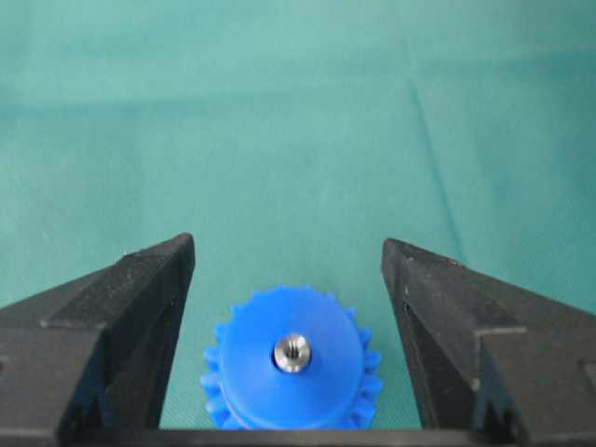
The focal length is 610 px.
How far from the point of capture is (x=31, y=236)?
0.28 m

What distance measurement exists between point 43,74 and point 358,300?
0.21m

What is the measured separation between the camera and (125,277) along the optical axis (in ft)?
0.39

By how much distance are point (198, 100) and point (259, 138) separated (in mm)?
41

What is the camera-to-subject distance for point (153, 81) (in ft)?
1.05

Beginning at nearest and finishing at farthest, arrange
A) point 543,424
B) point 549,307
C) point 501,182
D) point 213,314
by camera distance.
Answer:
point 543,424 → point 549,307 → point 213,314 → point 501,182

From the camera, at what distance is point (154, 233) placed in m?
0.28

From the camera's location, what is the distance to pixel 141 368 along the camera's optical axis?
0.399ft

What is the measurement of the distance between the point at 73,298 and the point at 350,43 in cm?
26.5

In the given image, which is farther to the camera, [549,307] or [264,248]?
[264,248]

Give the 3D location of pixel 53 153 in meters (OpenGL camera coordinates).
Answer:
(-0.118, 0.039, -0.298)

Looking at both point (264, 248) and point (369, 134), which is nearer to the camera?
point (264, 248)

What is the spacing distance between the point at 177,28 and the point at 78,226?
133 millimetres

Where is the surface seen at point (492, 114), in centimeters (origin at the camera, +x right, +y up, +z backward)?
(10.1, 6.0, -30.8)

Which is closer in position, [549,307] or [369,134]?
[549,307]

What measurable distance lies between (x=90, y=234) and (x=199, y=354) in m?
0.08

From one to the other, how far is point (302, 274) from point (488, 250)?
0.276 feet

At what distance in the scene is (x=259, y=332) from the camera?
207 mm

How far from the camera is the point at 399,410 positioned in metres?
0.24

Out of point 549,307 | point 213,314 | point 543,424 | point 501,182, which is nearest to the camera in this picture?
point 543,424

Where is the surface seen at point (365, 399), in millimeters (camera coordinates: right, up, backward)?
(25, -58, -211)

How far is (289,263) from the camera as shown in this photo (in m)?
0.27

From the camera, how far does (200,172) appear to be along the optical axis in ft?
0.96
